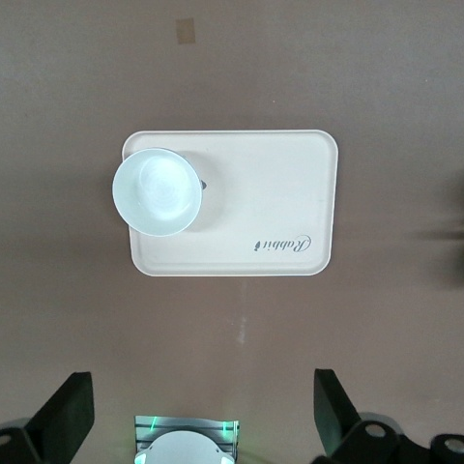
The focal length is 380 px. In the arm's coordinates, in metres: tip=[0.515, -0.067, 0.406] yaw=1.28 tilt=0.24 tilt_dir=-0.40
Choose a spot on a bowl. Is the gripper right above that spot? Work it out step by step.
Bowl: at (159, 189)
Spot straight below the gripper: (228, 187)
Gap right in the image: about -0.099 m
Gap up in the image: about 0.003 m
Image right, in the arm's axes = (cos(yaw), sin(yaw)) = (cos(1.28), sin(1.28)) = (0.287, 0.958)
Image up, in the arm's axes = (-sin(yaw), cos(yaw)) = (-0.958, 0.287)
Move = gap right * image right + gap up * image up = -0.099 * (0.287, 0.958) + 0.003 * (-0.958, 0.287) = (-0.031, -0.094) m
Goal = tip + move = (0.515, -0.067) + (-0.031, -0.094) = (0.484, -0.161) m
Distance to move = sqrt((-0.031)^2 + (-0.094)^2) = 0.099 m
Lined up (within 0.02 m)? 0.099 >= 0.02, so no
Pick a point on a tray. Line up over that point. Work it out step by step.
Tray: at (284, 193)
Spot straight below the gripper: (228, 187)
Gap right in the image: about 0.082 m
Gap up in the image: about -0.010 m
Image right, in the arm's axes = (cos(yaw), sin(yaw)) = (cos(1.28), sin(1.28)) = (0.287, 0.958)
Image up, in the arm's axes = (-sin(yaw), cos(yaw)) = (-0.958, 0.287)
Move = gap right * image right + gap up * image up = 0.082 * (0.287, 0.958) + (-0.010) * (-0.958, 0.287) = (0.033, 0.076) m
Goal = tip + move = (0.515, -0.067) + (0.033, 0.076) = (0.548, 0.009) m
Distance to move = sqrt(0.033^2 + 0.076^2) = 0.083 m
Lined up before moving (within 0.02 m)? 0.083 >= 0.02, so no
